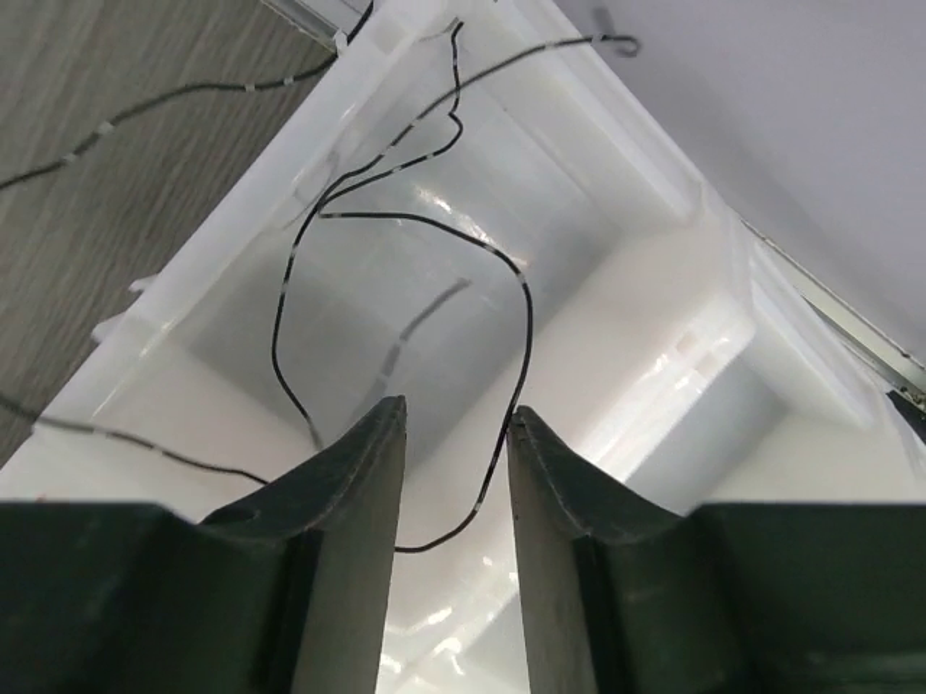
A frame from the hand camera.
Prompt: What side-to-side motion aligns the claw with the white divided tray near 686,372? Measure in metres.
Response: About 0.066 m to the right.

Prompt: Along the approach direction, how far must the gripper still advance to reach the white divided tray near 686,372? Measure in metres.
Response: Approximately 0.016 m.

